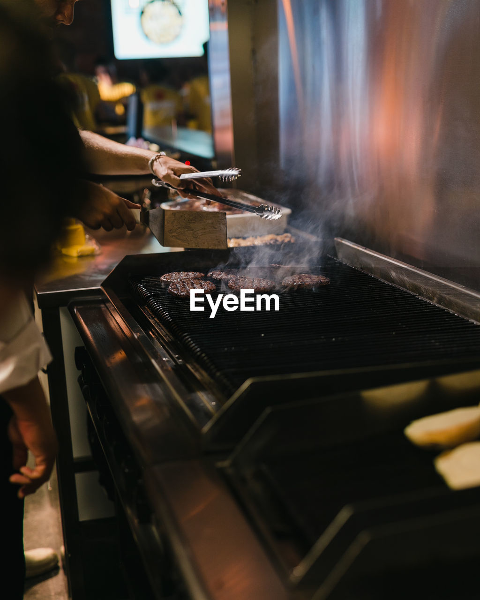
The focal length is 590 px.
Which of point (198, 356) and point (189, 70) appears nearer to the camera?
point (198, 356)

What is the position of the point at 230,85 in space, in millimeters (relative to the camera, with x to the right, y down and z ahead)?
(-49, -1153, 3154)

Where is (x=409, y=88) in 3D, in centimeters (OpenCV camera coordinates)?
(57, -71, 198)

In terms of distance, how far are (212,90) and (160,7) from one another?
1.34m

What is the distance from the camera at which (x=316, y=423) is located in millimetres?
895

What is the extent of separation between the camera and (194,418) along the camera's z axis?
1065mm

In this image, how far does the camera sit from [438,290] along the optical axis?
1688 mm

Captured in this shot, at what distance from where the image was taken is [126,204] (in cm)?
193

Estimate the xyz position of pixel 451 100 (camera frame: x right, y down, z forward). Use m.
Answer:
(0.64, -0.60, 1.77)

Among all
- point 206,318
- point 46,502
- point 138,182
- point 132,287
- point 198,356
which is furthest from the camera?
point 138,182

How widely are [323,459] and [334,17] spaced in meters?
2.12

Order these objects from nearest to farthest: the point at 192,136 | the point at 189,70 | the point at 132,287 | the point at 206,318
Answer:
the point at 206,318 < the point at 132,287 < the point at 192,136 < the point at 189,70

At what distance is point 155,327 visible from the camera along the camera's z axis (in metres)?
1.62

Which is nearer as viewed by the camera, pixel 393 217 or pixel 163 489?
pixel 163 489

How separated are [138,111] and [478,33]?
392 centimetres

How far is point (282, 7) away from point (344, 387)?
245cm

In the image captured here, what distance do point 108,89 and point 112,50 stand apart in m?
4.30

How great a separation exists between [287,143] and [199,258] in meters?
1.12

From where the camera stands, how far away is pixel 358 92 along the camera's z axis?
7.69 ft

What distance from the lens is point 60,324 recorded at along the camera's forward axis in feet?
6.58

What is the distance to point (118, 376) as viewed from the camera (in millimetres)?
1321

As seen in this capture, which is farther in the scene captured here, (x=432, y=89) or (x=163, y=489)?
(x=432, y=89)

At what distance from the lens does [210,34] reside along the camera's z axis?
330 centimetres
